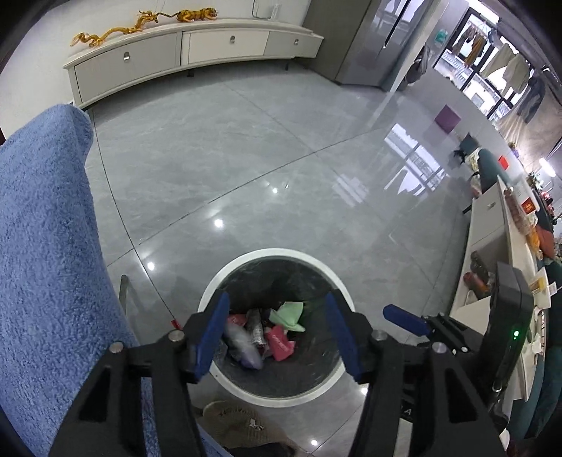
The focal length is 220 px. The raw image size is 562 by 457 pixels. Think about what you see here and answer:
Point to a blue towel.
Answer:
(45, 246)

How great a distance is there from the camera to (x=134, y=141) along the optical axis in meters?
0.705

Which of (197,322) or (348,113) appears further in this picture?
(348,113)

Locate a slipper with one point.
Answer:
(242,422)

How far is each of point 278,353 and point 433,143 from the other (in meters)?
2.254

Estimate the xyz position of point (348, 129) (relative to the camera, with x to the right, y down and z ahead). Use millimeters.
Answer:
(418, -633, 1110)

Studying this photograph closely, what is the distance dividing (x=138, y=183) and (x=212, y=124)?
43.0 cm

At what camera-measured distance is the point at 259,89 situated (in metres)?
1.092

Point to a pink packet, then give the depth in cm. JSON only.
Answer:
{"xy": [279, 343], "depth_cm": 40.4}

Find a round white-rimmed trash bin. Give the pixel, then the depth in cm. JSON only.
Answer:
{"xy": [224, 278], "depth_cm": 30.5}

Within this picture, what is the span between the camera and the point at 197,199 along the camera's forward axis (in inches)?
25.92

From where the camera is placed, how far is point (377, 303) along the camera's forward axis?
64.7 centimetres

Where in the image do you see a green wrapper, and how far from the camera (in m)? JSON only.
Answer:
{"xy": [289, 315], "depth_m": 0.433}

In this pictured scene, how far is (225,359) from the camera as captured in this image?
1.032ft

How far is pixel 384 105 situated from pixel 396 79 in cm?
73.9

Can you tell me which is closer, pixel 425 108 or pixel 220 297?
pixel 220 297

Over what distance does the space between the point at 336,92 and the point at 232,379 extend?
1799 mm

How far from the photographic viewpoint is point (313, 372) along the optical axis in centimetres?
31.7

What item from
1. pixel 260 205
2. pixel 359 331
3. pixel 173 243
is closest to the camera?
pixel 359 331

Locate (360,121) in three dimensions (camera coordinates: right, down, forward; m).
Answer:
(0.552, -0.774, 1.219)

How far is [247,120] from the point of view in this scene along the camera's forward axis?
35.78 inches

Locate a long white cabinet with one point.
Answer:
(189, 49)

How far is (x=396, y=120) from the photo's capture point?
1480 millimetres
